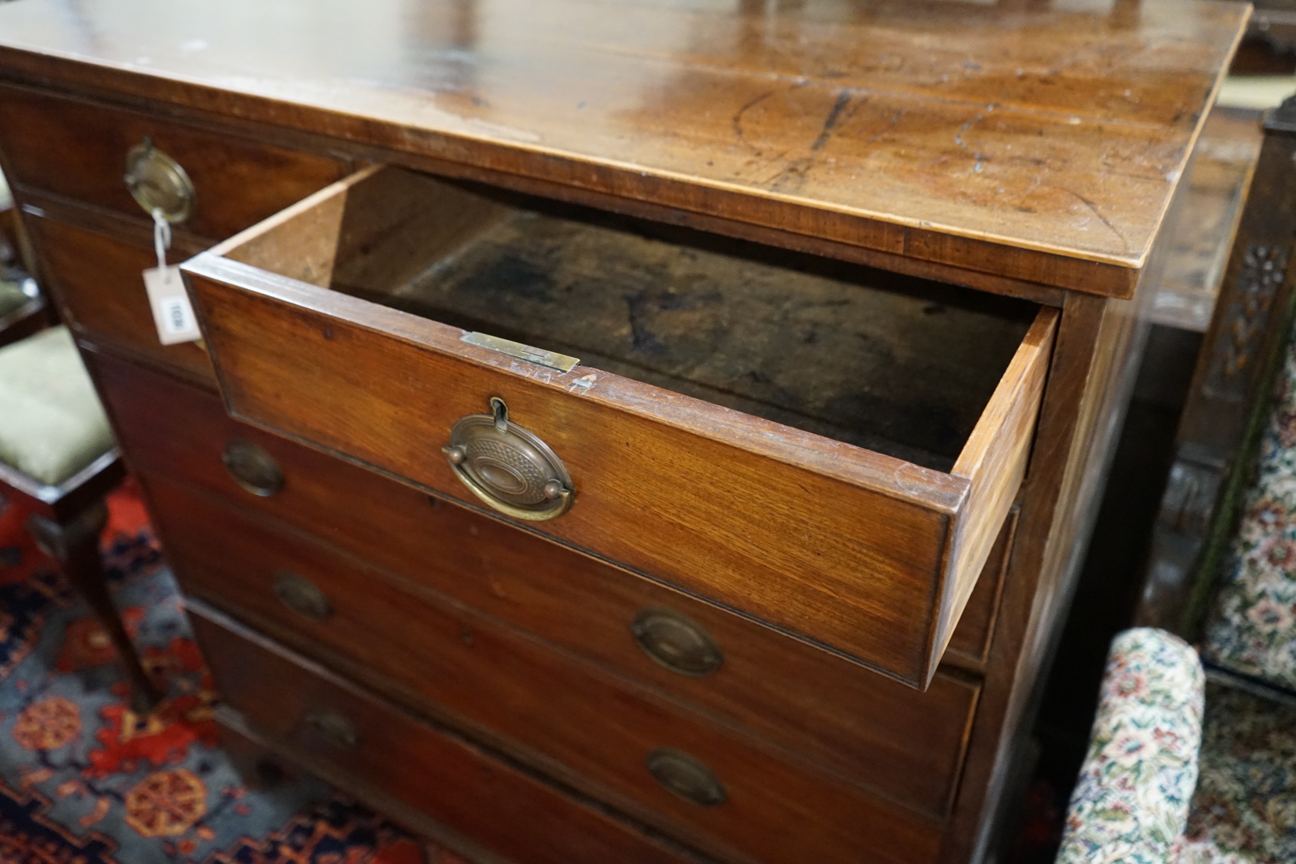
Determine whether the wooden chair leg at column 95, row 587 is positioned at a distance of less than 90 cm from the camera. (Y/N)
N

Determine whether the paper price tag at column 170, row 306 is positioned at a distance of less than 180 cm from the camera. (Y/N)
Y

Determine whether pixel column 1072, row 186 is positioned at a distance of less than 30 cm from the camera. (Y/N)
N

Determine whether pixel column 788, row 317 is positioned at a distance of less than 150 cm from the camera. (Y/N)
Y

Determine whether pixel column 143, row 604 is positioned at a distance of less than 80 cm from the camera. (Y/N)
N

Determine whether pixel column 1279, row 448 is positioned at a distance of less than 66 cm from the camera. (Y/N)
N

